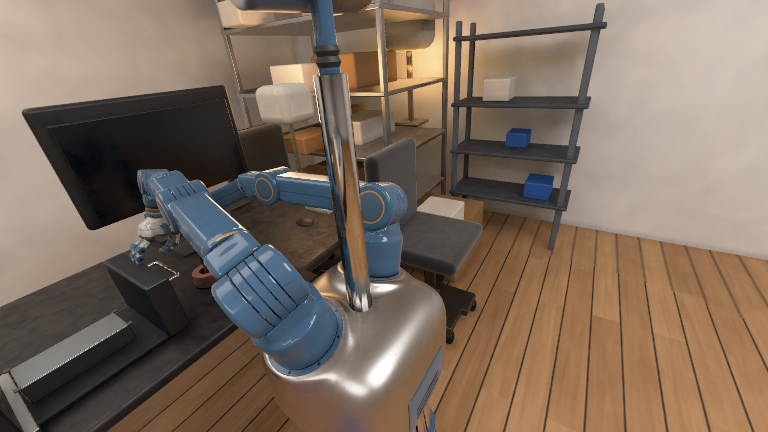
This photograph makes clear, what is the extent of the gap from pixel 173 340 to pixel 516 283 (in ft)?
6.334

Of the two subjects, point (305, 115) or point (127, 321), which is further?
point (305, 115)

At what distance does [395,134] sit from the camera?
8.431 ft

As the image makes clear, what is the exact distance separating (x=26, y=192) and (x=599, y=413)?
340.6cm

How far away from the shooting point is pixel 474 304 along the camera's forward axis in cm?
188.4

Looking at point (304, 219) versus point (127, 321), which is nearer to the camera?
point (127, 321)

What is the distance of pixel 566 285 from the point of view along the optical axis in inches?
81.22

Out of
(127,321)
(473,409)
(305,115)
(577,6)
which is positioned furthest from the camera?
(577,6)

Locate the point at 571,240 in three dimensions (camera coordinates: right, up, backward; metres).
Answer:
(1.510, -0.197, -2.525)

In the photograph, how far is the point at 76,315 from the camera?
103.0 centimetres

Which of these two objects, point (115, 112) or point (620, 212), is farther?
point (620, 212)

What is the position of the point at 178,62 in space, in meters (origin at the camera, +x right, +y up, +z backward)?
(-1.683, 1.257, -2.567)

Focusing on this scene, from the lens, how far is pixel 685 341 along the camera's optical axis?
1.627 meters

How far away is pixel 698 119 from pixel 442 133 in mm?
1652

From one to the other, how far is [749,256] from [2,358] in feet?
12.668

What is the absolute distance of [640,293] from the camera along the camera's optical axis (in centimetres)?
195.2

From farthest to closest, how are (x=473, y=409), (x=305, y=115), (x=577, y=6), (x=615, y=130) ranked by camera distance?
1. (x=615, y=130)
2. (x=577, y=6)
3. (x=305, y=115)
4. (x=473, y=409)

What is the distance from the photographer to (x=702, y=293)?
191.6 cm

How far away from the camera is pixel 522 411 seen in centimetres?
137.3

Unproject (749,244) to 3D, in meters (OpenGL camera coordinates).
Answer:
(2.521, -0.197, -2.162)

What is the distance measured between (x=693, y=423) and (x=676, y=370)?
0.267 m

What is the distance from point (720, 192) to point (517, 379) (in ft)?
6.546

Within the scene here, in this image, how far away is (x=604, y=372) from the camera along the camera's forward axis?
59.33 inches
